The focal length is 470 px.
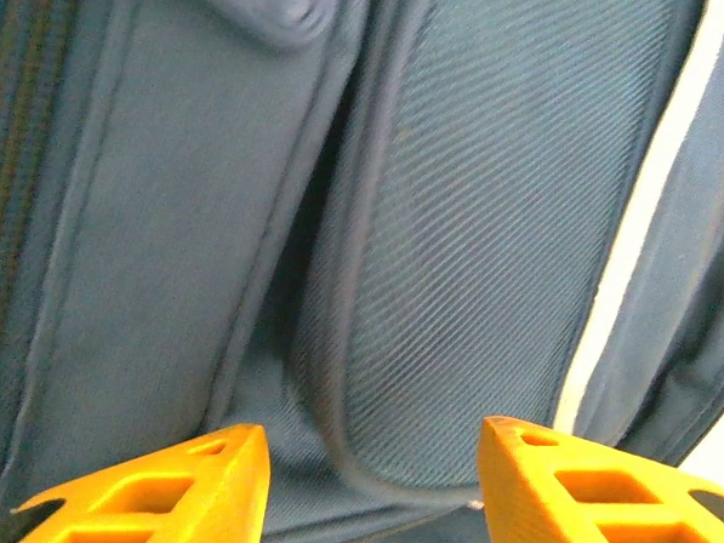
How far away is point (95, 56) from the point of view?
65 millimetres

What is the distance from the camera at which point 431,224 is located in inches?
3.95

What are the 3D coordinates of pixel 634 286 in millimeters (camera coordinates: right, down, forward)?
(85, 5, 146)

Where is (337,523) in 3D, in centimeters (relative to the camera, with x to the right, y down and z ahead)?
(-0.6, 6.7, 12.6)

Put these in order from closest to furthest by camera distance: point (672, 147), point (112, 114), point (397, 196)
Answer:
point (112, 114) → point (397, 196) → point (672, 147)

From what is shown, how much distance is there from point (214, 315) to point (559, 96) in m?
0.092

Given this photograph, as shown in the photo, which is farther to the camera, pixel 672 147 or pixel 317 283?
pixel 672 147

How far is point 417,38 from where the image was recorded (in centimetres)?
8.7

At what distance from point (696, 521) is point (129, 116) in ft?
0.306

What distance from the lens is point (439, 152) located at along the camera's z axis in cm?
9.7

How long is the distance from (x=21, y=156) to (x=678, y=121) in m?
0.160

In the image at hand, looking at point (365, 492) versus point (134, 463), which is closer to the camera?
point (134, 463)

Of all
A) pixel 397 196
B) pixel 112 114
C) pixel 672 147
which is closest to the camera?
pixel 112 114

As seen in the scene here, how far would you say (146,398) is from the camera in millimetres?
87

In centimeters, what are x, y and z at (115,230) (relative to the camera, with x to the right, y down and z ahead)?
(-3.9, -0.6, 7.5)

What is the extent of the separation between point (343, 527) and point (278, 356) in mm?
57

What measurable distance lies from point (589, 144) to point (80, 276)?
0.117m

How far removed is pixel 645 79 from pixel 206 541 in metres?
0.145

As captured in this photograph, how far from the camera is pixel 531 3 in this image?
0.328 ft

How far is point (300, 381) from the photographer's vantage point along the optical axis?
103mm

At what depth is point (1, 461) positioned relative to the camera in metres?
0.078

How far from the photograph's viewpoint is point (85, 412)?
8.2 cm
